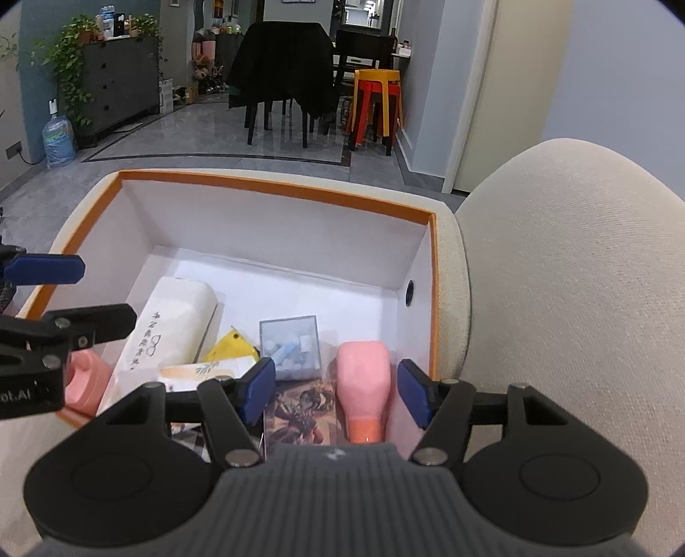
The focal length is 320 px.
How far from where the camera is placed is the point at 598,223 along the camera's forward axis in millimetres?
202

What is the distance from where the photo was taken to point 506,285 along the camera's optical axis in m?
0.291

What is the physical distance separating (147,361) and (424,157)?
5.639ft

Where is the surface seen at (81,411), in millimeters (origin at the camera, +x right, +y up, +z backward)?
(-198, -93, -172)

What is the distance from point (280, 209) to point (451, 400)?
0.702ft

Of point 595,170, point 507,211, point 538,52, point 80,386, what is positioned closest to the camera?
point 80,386

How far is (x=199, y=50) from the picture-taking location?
3460mm

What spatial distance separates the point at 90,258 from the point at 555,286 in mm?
407

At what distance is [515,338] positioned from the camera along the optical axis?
0.830ft

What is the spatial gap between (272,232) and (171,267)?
0.426 feet

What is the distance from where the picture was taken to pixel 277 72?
1.591 m

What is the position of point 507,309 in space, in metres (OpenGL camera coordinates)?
(0.162, -0.019, -0.280)

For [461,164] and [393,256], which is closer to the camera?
[393,256]

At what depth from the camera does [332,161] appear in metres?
1.846

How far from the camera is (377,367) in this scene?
0.777 feet

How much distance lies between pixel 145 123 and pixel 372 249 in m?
3.334

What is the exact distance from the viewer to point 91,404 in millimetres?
181

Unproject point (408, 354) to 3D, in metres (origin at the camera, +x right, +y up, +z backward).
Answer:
(0.052, -0.048, -0.235)

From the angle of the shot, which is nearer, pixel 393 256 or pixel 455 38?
pixel 393 256

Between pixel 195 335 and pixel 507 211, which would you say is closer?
pixel 195 335

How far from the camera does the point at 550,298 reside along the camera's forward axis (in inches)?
8.95

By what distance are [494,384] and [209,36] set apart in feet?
18.200

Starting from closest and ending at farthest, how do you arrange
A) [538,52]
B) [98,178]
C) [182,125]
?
[538,52]
[98,178]
[182,125]
